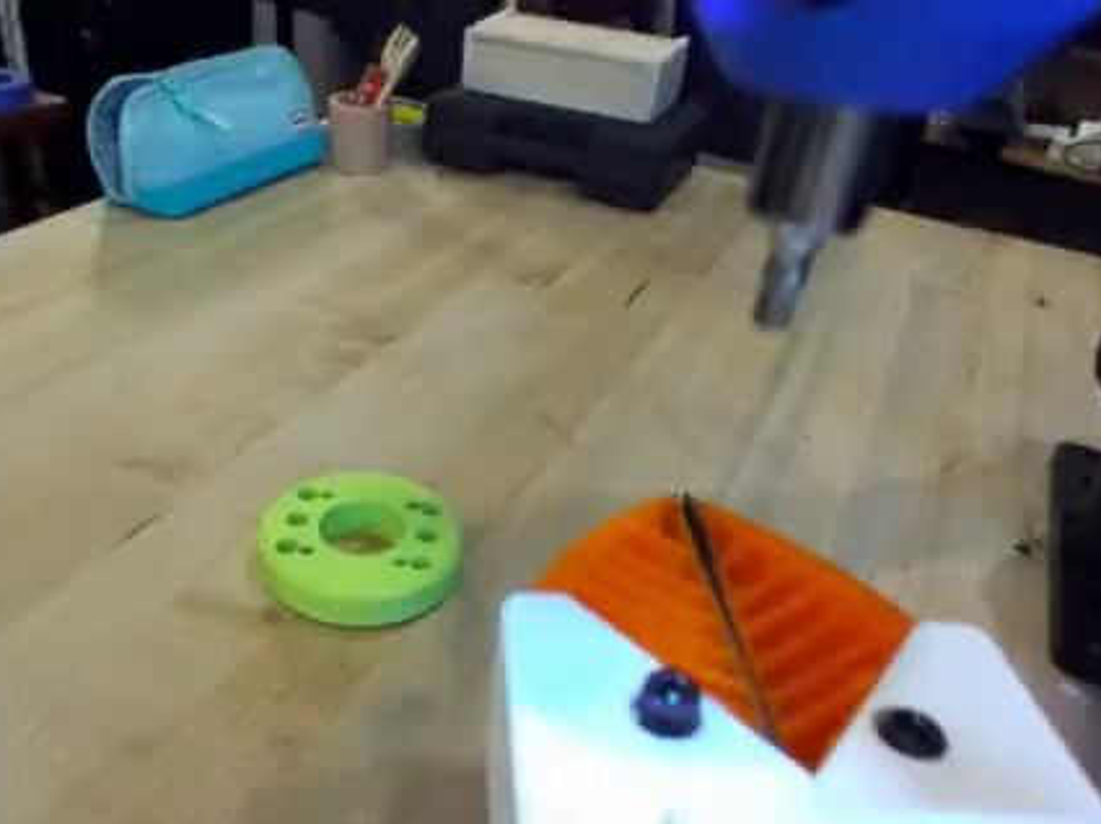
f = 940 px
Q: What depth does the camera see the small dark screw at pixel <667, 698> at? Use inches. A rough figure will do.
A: 5 inches
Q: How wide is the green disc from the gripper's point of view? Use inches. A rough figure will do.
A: 3 inches
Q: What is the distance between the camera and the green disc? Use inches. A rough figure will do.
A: 17 inches
